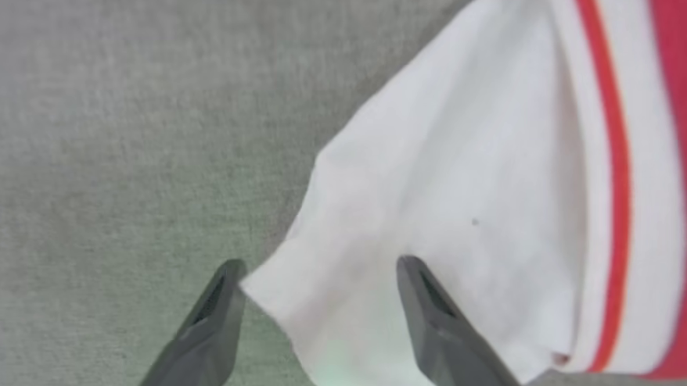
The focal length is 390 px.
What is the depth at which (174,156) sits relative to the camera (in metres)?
0.143

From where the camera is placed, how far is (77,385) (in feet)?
0.491

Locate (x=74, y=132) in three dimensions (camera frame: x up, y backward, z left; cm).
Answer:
(2.5, -14.9, 10.8)

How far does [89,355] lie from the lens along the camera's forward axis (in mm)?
149

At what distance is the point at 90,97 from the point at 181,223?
0.063 metres

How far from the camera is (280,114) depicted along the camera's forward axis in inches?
5.47

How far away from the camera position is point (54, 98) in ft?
0.492

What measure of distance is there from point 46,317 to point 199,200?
87mm

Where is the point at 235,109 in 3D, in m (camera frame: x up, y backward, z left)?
(0.031, -0.140, 0.040)

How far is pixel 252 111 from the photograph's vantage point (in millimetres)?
140

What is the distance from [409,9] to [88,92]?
0.416 feet

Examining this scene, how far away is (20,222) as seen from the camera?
15.2cm

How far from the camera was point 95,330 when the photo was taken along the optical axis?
5.83 inches

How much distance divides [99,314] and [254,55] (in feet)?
0.393

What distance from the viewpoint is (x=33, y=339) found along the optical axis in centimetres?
15.2

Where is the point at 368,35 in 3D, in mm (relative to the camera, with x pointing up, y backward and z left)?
(55, -137, -9)

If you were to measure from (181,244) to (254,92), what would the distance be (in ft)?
0.208

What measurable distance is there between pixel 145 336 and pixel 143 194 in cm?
5.6
